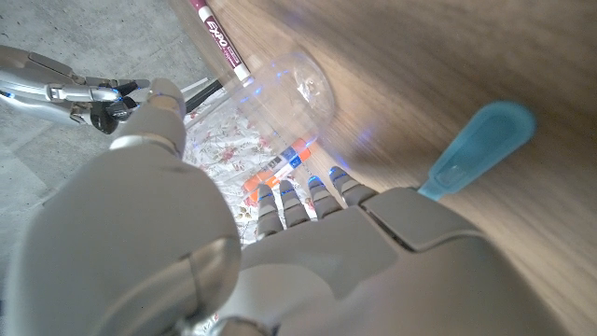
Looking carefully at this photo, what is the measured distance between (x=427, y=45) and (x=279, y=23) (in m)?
0.113

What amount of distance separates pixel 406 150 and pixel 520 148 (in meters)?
0.050

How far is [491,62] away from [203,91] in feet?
3.434

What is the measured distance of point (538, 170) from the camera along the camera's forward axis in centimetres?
6.7

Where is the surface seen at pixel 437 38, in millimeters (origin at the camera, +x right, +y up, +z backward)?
(47, 40, -68)

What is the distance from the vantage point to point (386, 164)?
14.3cm

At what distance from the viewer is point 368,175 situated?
0.582 feet

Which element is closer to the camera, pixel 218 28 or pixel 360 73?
pixel 360 73

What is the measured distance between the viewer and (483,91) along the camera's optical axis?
0.066m

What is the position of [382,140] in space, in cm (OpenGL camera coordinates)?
(5.5, 1.8, -12.9)

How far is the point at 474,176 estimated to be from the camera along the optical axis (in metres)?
0.086

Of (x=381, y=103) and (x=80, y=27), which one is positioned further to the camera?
(x=80, y=27)

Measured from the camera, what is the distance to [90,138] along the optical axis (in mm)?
841

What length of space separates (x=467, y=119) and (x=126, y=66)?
3.332ft

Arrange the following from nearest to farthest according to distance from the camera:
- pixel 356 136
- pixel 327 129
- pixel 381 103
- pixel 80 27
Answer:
1. pixel 381 103
2. pixel 356 136
3. pixel 327 129
4. pixel 80 27

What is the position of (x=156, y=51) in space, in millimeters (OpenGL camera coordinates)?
(-517, 417, -783)

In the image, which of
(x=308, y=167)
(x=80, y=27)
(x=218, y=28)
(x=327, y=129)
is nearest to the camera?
(x=327, y=129)

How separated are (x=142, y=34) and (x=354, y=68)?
920 millimetres

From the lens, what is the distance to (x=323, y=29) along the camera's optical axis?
113mm

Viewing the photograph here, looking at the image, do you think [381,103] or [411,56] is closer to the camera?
[411,56]

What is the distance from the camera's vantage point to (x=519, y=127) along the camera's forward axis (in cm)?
6.2

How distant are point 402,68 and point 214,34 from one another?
0.288 meters

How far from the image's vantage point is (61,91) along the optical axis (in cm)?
27.7
